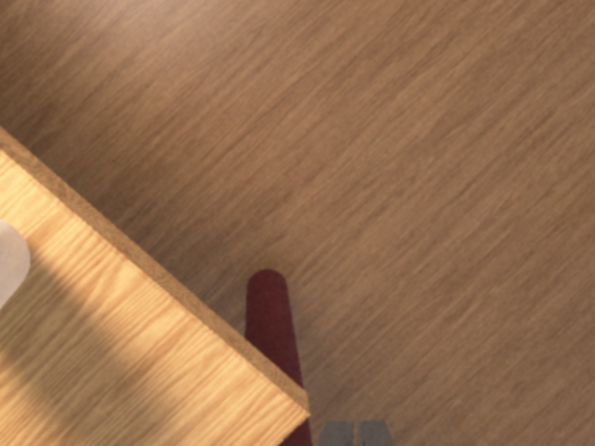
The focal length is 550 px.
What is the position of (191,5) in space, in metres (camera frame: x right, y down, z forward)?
(-0.206, -0.429, 1.098)

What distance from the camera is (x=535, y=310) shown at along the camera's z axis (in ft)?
4.326

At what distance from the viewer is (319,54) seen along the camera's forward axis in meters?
1.135

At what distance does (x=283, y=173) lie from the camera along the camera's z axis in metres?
1.191

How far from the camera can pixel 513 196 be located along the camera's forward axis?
1241 mm

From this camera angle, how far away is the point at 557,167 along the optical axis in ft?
4.043

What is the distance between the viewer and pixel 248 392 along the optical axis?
13.27 inches

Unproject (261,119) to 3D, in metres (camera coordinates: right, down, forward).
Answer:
(-0.073, -0.217, 1.160)

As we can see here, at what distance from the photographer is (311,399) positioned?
1.327 m

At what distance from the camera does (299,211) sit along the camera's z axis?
3.982 feet

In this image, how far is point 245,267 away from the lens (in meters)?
1.235
